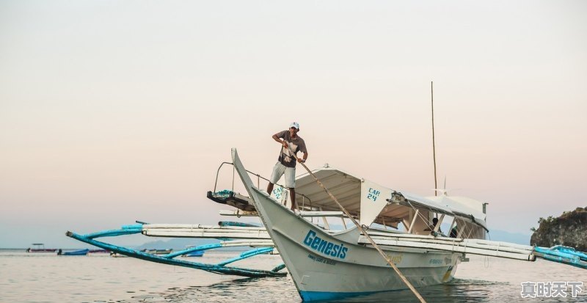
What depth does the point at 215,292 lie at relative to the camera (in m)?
21.3

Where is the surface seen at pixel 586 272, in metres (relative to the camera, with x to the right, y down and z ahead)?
(19.54, 8.07, 41.88)

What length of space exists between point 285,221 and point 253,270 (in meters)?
14.1

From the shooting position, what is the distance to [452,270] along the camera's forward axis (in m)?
26.1

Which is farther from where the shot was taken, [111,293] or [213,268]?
[213,268]

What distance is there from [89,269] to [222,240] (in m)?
25.0

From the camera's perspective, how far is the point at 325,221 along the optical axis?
20891 millimetres

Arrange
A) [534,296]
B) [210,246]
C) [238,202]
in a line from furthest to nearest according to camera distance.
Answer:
[210,246], [534,296], [238,202]

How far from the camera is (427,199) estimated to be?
21188 mm

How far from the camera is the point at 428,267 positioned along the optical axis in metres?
22.3

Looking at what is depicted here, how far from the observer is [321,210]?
23.2 m

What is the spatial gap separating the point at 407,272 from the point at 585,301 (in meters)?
5.35

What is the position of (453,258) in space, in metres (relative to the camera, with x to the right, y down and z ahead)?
(6.47, 4.35, 25.48)

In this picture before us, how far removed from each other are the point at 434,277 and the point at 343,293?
7006mm

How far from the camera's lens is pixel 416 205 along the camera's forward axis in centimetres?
2044

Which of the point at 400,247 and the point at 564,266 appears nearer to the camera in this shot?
the point at 400,247

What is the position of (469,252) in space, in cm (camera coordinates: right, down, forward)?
(471, 270, 1684)

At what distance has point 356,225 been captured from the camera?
15.8 m

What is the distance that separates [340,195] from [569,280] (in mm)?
17561

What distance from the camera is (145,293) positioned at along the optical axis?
21812 mm

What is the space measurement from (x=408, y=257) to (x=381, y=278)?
121 cm

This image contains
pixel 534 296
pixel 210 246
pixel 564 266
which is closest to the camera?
pixel 534 296

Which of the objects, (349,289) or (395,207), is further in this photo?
(395,207)
